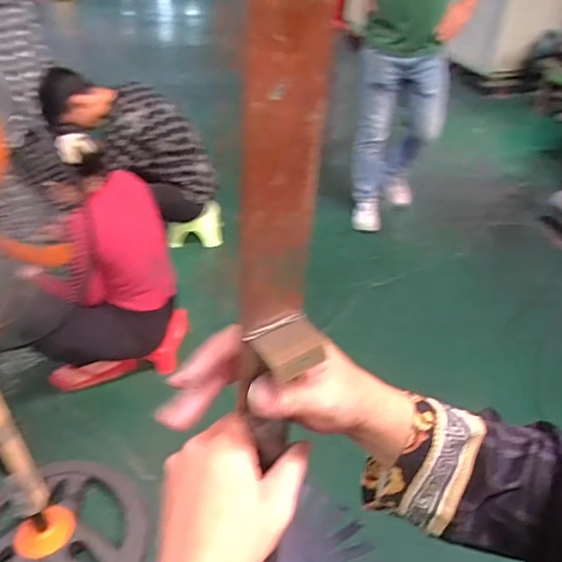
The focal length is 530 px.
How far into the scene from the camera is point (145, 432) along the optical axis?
1774mm

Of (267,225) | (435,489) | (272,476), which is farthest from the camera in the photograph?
(435,489)

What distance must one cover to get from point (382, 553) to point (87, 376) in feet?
4.96

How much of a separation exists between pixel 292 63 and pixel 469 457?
286mm

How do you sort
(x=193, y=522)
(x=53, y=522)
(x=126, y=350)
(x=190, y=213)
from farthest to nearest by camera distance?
(x=190, y=213) → (x=126, y=350) → (x=53, y=522) → (x=193, y=522)

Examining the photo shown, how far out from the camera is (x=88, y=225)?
936mm

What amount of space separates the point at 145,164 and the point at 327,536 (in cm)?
201.2

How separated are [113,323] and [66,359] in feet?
0.61

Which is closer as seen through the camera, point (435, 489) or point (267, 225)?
point (267, 225)

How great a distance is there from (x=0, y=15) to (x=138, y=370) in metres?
1.35

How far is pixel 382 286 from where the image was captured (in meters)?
2.58

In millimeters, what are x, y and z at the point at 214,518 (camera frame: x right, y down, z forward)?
(-37, 132, 295)

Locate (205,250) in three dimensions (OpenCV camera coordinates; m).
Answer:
(-0.357, -0.145, 2.502)

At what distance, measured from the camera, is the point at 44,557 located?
4.235 ft

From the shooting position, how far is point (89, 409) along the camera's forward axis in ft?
5.77

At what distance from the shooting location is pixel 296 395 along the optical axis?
0.29 m

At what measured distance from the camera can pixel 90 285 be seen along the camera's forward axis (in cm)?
156.1

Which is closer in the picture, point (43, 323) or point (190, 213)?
point (43, 323)

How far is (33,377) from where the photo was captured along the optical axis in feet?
5.65

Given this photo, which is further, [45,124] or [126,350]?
[45,124]

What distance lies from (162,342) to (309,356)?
1700 mm

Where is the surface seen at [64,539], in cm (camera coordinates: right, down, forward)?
(-53.8, 64.2, 131.5)

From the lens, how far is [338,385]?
32.2 centimetres
